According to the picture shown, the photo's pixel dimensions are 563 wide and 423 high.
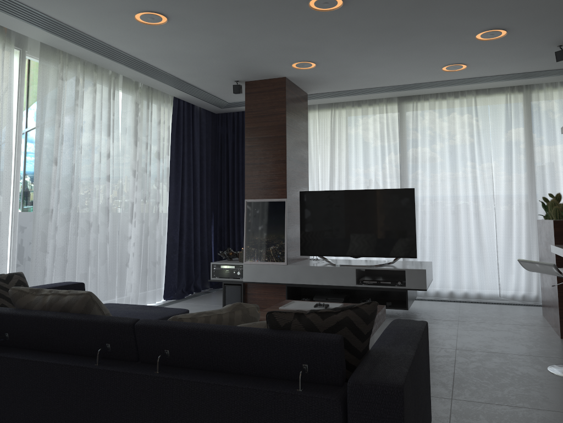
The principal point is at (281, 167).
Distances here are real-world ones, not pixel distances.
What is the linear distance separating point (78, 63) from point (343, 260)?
11.5 feet

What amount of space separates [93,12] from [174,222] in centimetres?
310

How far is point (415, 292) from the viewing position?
5290 mm

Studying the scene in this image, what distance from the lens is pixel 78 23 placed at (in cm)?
387

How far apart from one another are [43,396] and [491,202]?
5292 mm

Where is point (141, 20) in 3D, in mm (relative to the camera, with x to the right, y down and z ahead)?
(-1102, -1159, 3811)

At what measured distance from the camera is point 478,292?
5.85m

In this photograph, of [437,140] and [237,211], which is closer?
[437,140]

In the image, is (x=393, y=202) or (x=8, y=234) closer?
(x=8, y=234)

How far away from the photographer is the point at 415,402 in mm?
1710

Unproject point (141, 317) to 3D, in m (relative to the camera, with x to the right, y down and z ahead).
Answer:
(-0.98, 1.05, 3.40)

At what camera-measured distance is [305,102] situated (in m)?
6.04

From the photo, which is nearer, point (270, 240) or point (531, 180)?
point (270, 240)

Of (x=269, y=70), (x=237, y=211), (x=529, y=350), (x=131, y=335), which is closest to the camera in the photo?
(x=131, y=335)

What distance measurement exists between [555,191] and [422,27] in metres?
2.93

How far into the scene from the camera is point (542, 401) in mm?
2632

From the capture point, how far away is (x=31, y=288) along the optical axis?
2.21 m

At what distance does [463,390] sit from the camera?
9.21 feet

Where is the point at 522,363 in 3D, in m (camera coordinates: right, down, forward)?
(1.65, 1.33, 3.33)

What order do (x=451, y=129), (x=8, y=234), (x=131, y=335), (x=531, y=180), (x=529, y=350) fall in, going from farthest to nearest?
1. (x=451, y=129)
2. (x=531, y=180)
3. (x=8, y=234)
4. (x=529, y=350)
5. (x=131, y=335)

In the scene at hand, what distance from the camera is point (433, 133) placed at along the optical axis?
6151 millimetres

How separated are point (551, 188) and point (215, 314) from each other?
5040mm

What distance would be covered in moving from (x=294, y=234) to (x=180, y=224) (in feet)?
5.65
